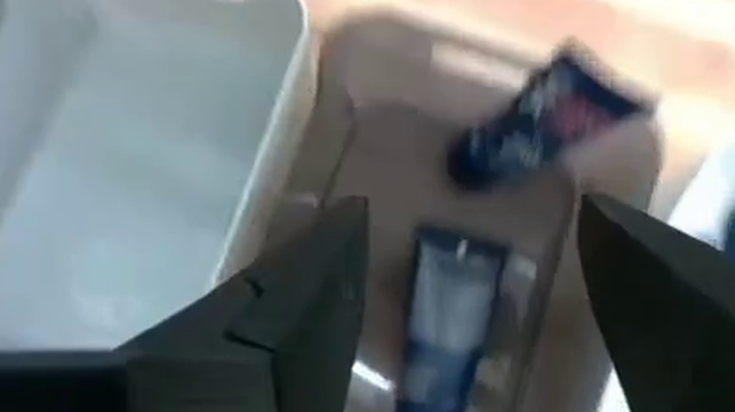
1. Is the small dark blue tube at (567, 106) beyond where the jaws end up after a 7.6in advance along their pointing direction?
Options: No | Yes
No
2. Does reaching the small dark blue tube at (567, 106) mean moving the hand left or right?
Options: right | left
right
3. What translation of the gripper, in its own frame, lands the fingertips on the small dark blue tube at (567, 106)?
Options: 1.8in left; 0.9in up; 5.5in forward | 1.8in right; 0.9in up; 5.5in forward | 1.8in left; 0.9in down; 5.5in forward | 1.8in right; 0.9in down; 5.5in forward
1.8in right; 0.9in down; 5.5in forward
